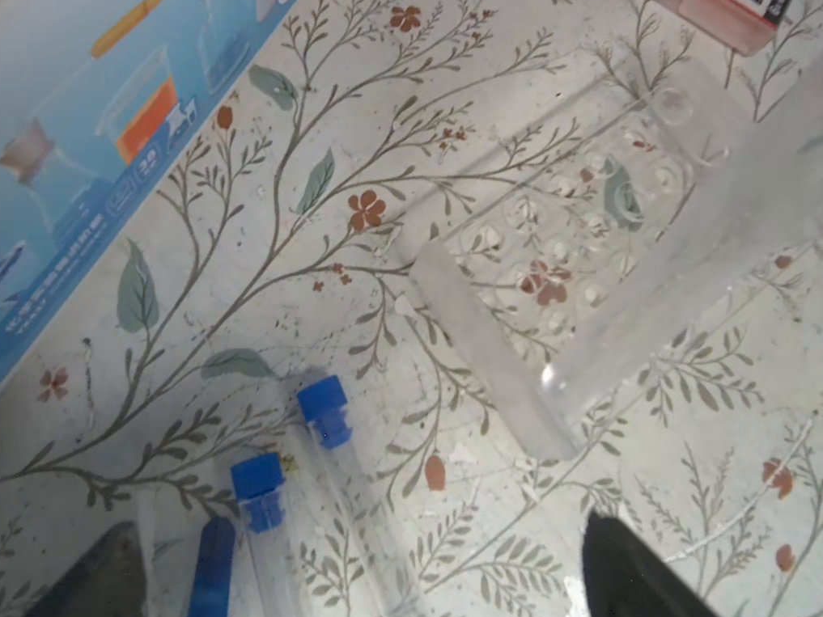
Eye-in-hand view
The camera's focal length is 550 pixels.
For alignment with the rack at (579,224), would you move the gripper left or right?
right
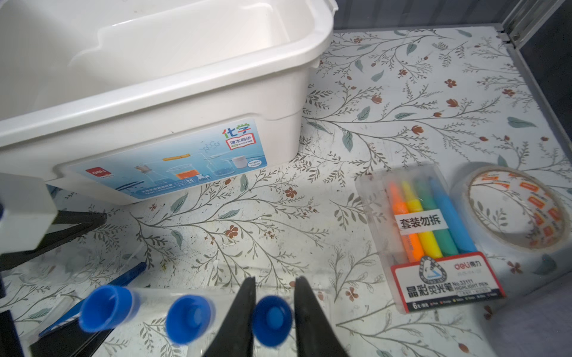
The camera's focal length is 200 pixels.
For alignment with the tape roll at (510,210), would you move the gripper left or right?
right
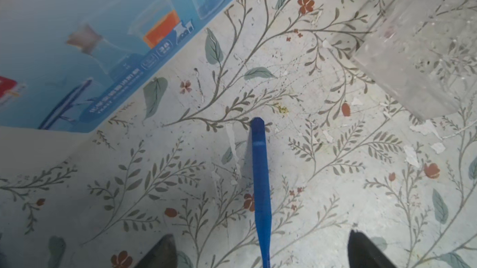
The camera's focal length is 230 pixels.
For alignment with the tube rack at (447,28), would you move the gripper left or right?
right
